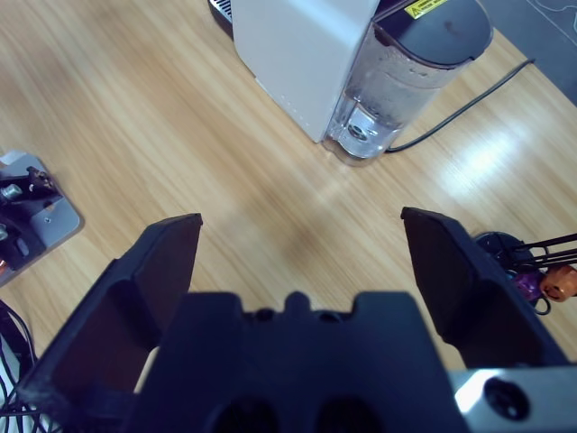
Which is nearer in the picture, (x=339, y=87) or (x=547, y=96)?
(x=339, y=87)

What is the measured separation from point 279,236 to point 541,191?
38.8cm

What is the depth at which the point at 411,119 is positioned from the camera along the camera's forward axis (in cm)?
26.9

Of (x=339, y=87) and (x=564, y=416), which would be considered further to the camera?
(x=339, y=87)

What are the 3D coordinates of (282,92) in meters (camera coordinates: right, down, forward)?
(-0.016, -0.170, 0.332)

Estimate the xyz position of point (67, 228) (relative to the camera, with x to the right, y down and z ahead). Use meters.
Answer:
(-0.241, -0.001, 0.279)

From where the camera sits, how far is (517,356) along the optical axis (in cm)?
6.2

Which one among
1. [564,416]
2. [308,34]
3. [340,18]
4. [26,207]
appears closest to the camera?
[564,416]

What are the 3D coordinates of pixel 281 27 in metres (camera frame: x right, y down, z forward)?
(-0.014, -0.197, 0.260)

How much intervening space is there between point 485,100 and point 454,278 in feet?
1.516

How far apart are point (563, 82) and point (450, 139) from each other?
6.247 ft

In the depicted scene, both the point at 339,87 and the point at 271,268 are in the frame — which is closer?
the point at 339,87

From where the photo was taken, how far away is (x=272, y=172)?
33.3cm

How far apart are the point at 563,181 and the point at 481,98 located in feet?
0.573

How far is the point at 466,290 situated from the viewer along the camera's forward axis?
7.6cm

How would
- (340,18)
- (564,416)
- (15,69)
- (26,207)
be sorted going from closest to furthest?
(564,416)
(340,18)
(26,207)
(15,69)

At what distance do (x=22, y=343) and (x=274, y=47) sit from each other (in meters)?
0.397

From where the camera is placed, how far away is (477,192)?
367 mm

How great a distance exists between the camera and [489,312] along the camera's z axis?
0.072 metres

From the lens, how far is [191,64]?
1.167ft

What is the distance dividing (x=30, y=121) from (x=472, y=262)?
0.456m

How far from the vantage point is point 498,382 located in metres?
0.046

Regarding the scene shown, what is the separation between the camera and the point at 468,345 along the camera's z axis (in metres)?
0.080
